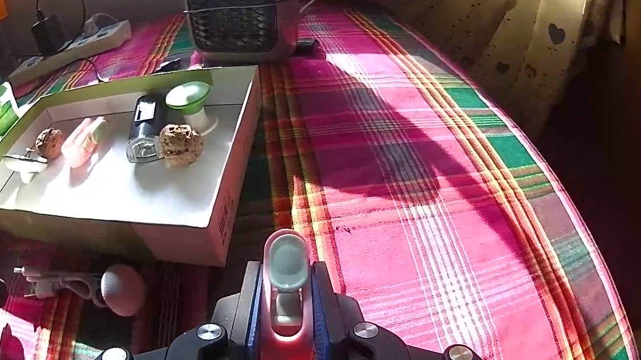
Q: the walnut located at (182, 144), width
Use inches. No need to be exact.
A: 1 in
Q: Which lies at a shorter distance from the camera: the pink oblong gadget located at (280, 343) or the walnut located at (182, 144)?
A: the pink oblong gadget
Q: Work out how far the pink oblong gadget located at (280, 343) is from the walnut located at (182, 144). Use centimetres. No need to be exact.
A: 13 cm
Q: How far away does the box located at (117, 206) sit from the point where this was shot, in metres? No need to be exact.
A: 0.18 m
